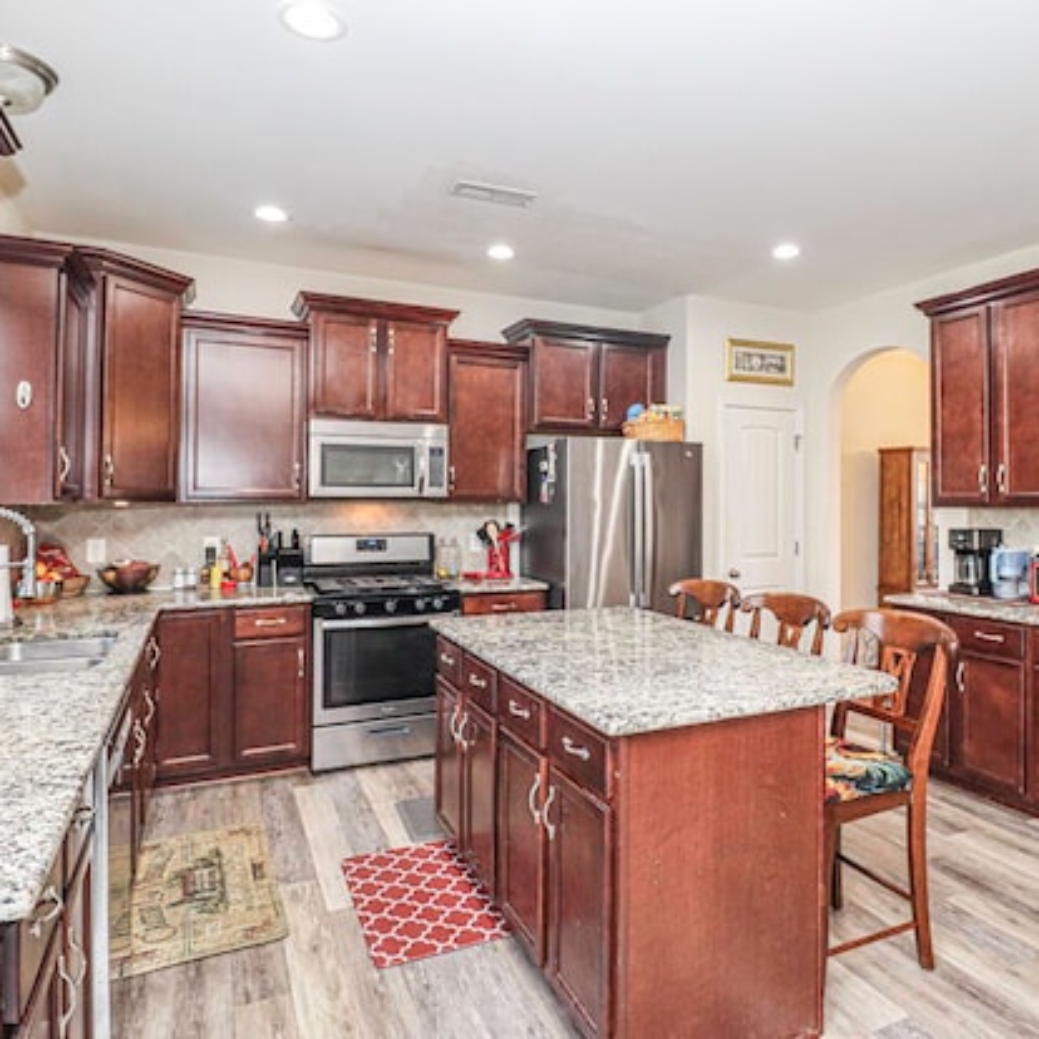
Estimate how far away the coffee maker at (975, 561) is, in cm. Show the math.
Opposite edges: (975, 527), (975, 595)
Real size ≈ 36.0 cm
Size in the image = 595 - 527 = 68 px
Focal length ≈ 790 px
Depth = focal length * real size / size in the image = 790 * 36.0 / 68 = 418.2 cm
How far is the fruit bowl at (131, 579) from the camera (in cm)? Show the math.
Opposite edges: (97, 573), (158, 573)
Real size ≈ 30.5 cm
Size in the image = 158 - 97 = 61 px
Depth = focal length * real size / size in the image = 790 * 30.5 / 61 = 395.0 cm
